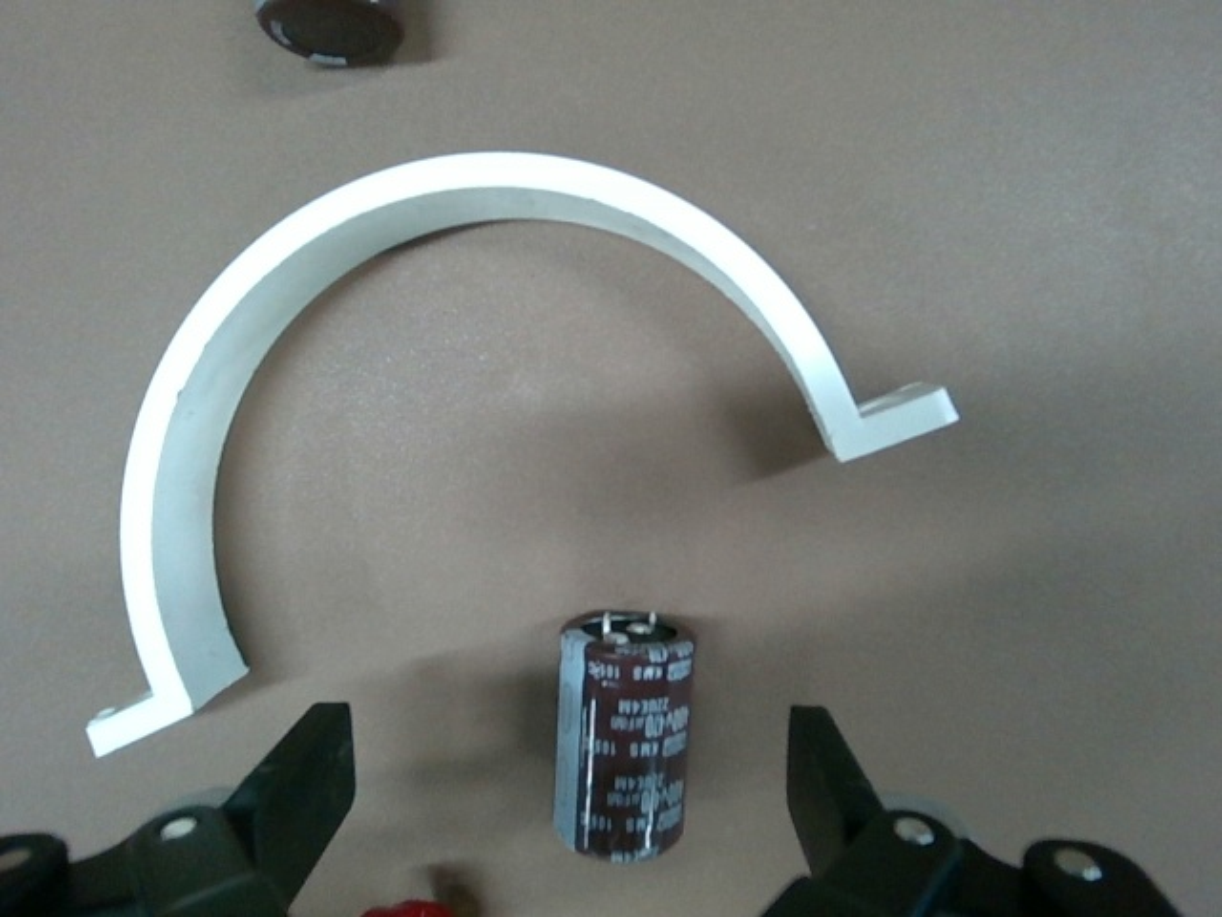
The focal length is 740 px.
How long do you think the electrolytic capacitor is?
about 0.052 metres
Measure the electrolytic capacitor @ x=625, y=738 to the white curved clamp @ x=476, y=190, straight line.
about 0.116 metres
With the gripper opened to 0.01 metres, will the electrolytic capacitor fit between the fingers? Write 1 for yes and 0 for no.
0
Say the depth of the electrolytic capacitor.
about 0.151 metres
